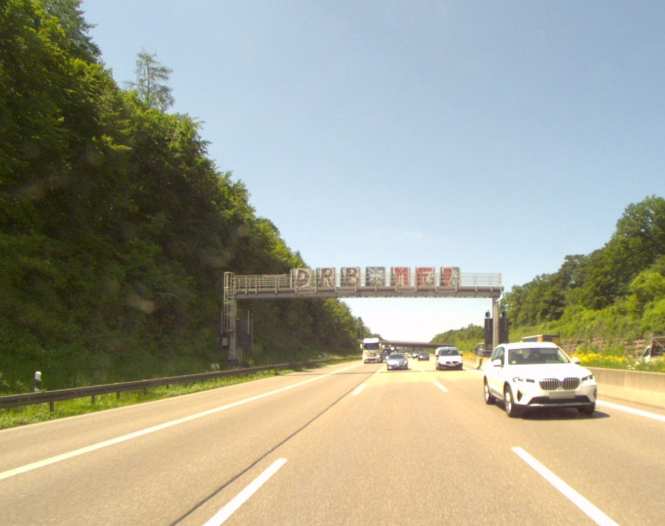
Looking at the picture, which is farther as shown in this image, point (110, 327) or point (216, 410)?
point (110, 327)

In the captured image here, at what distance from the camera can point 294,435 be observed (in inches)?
406

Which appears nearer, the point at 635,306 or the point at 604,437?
the point at 604,437

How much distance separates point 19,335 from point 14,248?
521cm

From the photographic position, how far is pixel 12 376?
19383 mm

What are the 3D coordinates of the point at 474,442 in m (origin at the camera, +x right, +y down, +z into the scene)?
(2.56, 3.16, 8.46)

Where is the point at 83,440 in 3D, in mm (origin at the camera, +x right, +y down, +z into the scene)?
(-5149, 3775, 10986)

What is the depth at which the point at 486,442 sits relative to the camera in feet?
27.5

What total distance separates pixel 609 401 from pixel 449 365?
2537cm

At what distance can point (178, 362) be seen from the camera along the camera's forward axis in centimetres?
3211

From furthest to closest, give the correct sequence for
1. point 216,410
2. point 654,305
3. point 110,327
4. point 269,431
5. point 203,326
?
point 654,305
point 203,326
point 110,327
point 216,410
point 269,431

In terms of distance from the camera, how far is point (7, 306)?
87.8ft

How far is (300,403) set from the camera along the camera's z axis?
17.2 m

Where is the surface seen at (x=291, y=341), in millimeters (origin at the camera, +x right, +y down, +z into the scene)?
(-5408, 11522, 74349)

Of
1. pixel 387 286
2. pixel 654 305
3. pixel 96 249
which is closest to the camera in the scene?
pixel 96 249

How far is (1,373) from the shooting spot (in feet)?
62.9

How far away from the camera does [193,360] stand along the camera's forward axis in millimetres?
35317

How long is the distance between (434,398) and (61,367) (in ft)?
50.7

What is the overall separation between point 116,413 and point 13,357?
7.10m

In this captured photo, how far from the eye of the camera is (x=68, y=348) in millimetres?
25591

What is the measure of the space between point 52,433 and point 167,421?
253cm

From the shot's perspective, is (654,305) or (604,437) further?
(654,305)

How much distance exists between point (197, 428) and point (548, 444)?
8.10m
